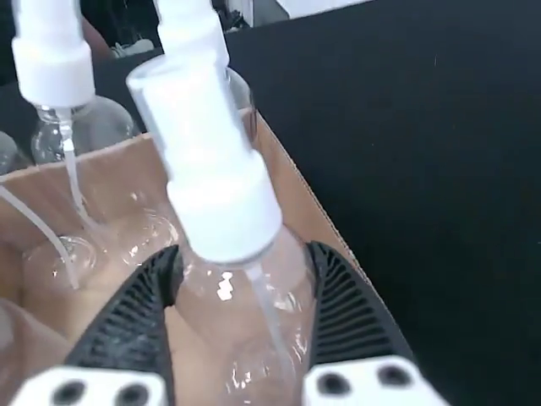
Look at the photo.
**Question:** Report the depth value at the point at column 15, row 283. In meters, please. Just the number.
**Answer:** 0.20

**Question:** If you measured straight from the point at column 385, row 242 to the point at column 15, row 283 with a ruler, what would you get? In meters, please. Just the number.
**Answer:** 0.19

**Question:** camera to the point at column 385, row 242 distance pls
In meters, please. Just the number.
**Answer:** 0.21

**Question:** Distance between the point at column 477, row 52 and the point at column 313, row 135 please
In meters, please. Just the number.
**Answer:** 0.15

